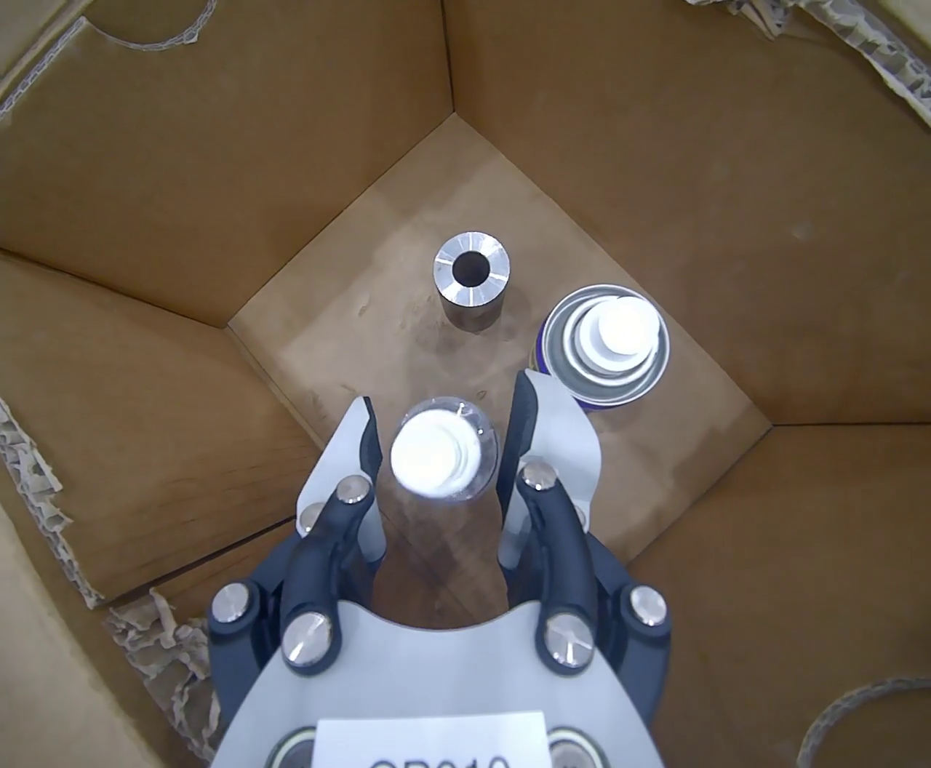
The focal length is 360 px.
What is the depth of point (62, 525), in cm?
8.8
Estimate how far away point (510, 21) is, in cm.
13.5
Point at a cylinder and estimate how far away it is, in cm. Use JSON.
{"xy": [470, 265], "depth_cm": 17.4}
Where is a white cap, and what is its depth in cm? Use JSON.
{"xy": [434, 452], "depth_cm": 10.4}
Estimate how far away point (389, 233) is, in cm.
23.6
